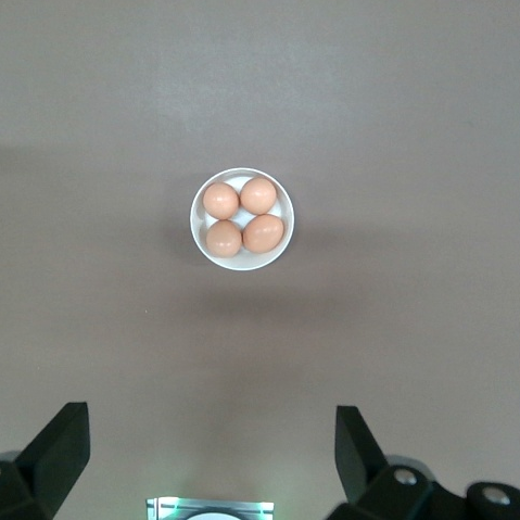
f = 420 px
how do i move the hand so it points straight at the bowl located at (243,219), left/right and up/down
1. right: 1.4 centimetres; up: 6.9 centimetres
2. right: 1.4 centimetres; down: 6.9 centimetres
1
How far ahead of your fingertips is the bowl located at (243,219), counting only the way the gripper faces?
1. 24.5 centimetres
2. 35.2 centimetres
2
